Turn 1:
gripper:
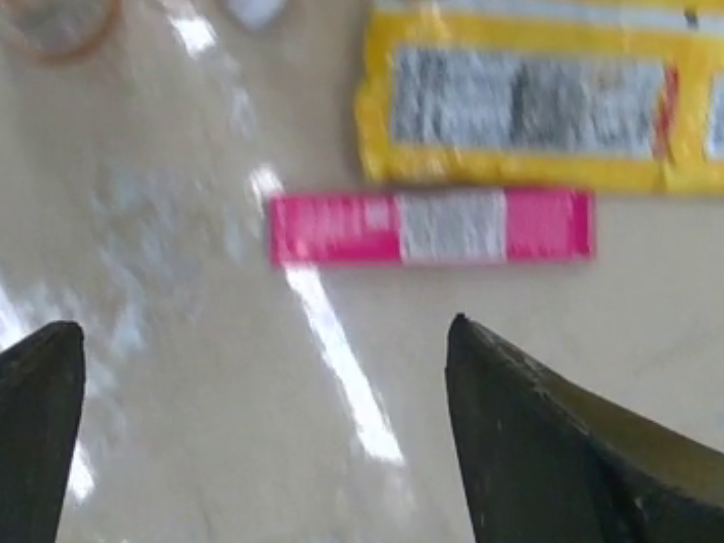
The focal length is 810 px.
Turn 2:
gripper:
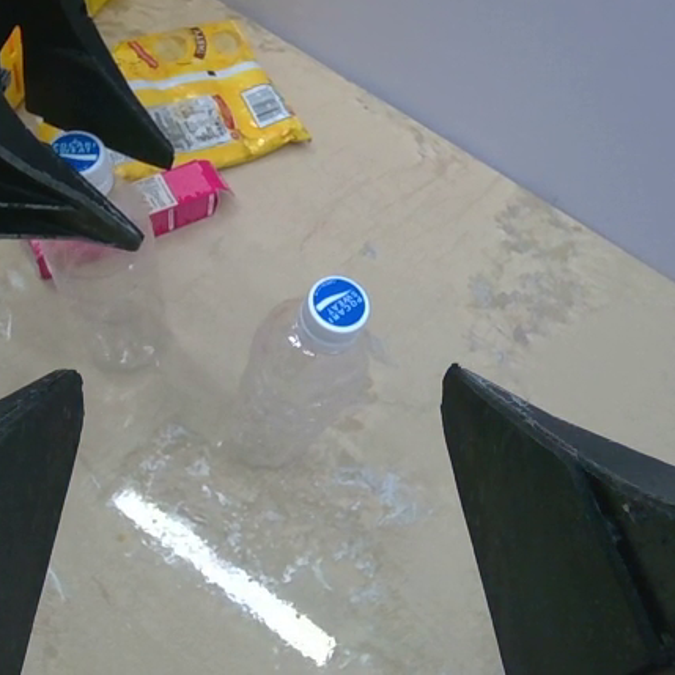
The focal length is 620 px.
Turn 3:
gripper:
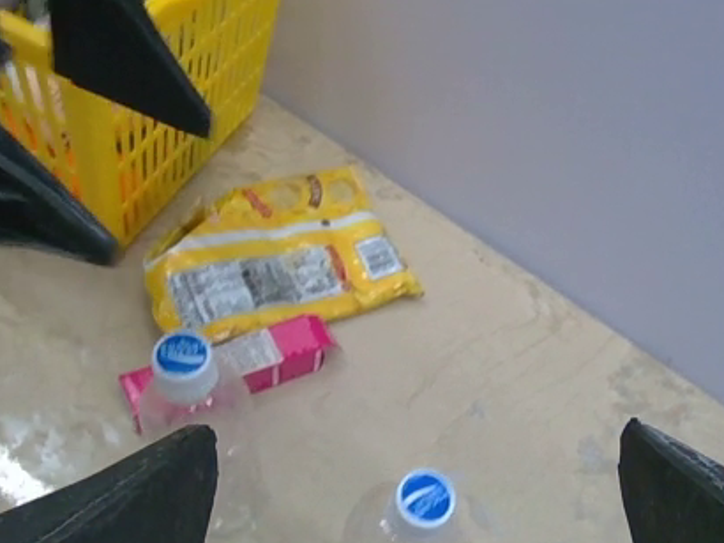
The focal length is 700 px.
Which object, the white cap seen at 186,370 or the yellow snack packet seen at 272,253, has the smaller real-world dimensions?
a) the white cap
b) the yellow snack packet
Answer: a
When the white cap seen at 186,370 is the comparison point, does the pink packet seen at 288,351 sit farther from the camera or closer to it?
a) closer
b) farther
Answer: b
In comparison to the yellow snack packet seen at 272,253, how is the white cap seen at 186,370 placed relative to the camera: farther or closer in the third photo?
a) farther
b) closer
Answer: b
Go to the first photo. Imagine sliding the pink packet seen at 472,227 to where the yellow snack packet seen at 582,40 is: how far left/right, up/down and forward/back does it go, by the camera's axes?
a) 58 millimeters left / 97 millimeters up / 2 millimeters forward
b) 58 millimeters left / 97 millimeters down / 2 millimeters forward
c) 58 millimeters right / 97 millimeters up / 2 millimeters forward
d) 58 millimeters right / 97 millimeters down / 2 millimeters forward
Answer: c
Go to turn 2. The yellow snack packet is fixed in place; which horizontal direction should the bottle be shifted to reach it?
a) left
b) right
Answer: a
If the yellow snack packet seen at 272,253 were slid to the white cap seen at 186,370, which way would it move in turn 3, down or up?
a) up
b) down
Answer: b
